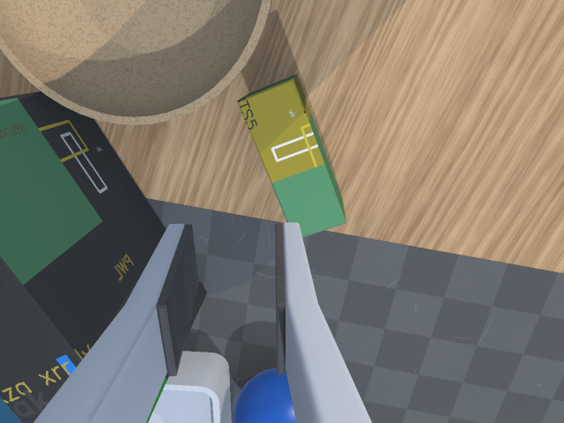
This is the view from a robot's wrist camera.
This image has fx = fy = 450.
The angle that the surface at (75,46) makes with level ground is 35 degrees.
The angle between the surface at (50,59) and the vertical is 31 degrees.
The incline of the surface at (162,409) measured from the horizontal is 0 degrees.
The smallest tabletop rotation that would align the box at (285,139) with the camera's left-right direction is 68 degrees.
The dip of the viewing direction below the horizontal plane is 70 degrees.
